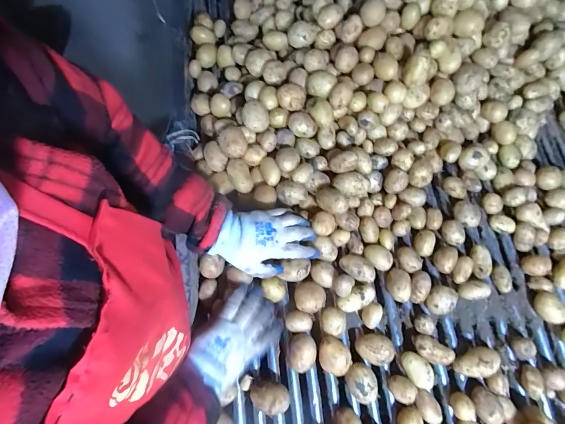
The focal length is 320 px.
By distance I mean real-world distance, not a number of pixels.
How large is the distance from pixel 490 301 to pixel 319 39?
0.596 m

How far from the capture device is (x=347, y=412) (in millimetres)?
487

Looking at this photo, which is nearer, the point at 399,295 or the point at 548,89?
the point at 399,295

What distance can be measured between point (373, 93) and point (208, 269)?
16.56 inches

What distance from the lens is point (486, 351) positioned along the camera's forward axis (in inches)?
20.12

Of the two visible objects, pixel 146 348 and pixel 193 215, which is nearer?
pixel 146 348

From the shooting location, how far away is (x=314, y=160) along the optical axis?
574mm

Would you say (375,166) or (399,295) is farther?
(375,166)

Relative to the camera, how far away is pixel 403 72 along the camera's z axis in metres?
0.561

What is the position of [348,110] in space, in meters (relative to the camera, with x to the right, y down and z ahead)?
(0.125, -0.191, 0.597)

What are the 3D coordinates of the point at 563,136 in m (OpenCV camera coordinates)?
(0.594, -0.159, 0.669)

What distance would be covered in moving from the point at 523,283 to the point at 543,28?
1.617 ft

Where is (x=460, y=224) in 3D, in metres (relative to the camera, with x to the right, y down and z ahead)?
(0.325, 0.022, 0.577)

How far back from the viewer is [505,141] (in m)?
0.621

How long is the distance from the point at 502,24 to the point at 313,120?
0.387m

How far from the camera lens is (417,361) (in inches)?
20.07

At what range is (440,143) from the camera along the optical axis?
2.046 feet

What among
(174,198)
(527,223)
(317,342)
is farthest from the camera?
(527,223)

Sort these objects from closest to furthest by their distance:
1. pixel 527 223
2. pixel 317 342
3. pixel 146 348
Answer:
1. pixel 146 348
2. pixel 317 342
3. pixel 527 223

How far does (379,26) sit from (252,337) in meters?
0.596

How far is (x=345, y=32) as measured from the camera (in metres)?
0.599

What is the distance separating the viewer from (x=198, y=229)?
1.444 ft

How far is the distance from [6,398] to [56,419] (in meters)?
0.035
